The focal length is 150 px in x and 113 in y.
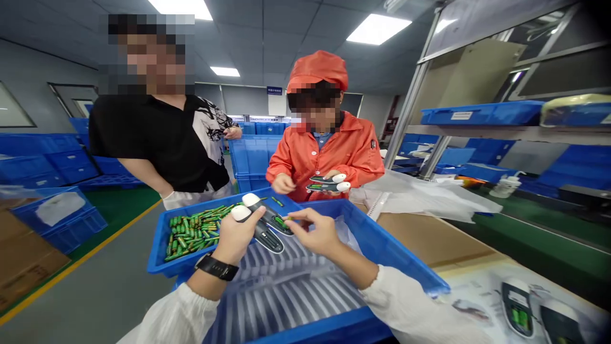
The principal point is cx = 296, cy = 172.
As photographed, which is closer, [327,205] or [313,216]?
[313,216]

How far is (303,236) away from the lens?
284 mm

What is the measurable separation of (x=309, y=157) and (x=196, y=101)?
68.5 centimetres

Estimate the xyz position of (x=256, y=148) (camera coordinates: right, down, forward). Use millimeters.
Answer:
(-227, -180, 848)

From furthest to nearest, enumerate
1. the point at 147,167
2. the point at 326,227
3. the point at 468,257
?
1. the point at 147,167
2. the point at 468,257
3. the point at 326,227

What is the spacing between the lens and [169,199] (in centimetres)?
72.6

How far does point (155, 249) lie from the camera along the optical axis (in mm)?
319

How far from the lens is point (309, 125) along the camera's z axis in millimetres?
627

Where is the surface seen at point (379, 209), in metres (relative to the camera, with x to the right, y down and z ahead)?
(0.399, 0.237, 0.717)

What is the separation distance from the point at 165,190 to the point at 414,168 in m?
1.64

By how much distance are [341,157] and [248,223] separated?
0.46m

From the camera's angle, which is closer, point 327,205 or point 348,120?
point 348,120

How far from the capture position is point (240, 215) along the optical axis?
0.32 metres

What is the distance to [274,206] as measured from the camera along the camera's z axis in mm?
581

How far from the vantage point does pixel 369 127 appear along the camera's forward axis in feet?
1.86

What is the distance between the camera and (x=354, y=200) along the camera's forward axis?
0.84 m

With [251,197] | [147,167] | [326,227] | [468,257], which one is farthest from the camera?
[147,167]

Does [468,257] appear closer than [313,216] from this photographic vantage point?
No

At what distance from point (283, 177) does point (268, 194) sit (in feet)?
0.61

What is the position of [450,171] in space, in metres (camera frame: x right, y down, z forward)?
(1.143, -0.006, 1.102)

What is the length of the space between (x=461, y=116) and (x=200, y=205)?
97.6 centimetres

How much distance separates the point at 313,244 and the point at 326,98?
0.53m

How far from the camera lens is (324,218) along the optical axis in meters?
0.28
